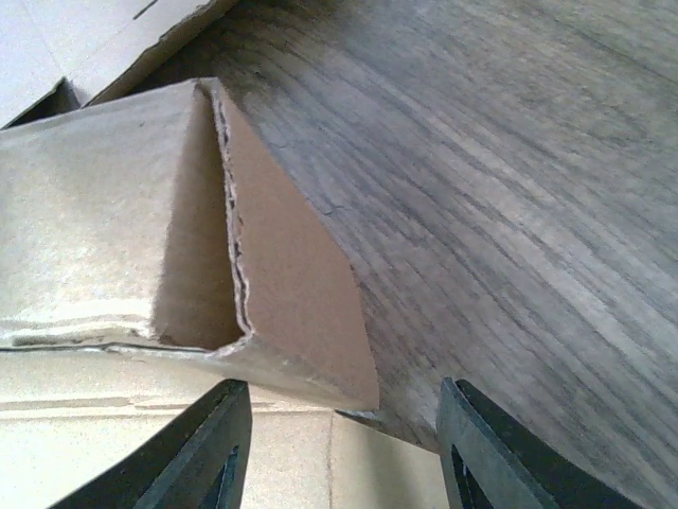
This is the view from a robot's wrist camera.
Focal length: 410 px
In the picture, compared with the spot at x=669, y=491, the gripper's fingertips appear higher.
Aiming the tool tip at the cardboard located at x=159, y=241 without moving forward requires 1.2 in to the left and 1.8 in up.
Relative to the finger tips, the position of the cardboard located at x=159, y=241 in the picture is higher.
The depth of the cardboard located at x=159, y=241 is 2.7 in.
